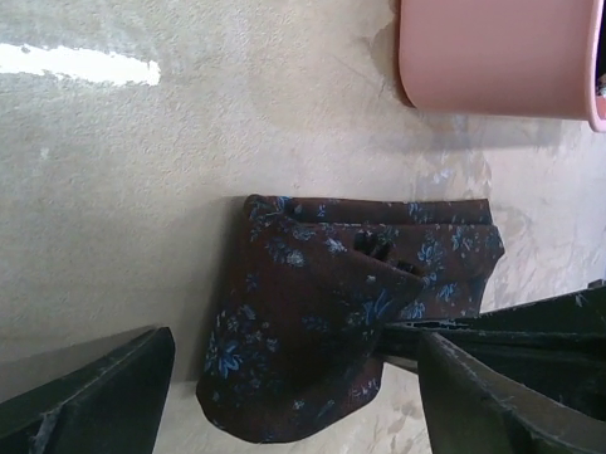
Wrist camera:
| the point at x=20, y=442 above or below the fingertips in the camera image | below |
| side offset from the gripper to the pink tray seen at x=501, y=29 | right: 7.6 cm |
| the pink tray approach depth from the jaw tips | 10.4 cm |
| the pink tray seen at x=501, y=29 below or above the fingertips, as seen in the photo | above |
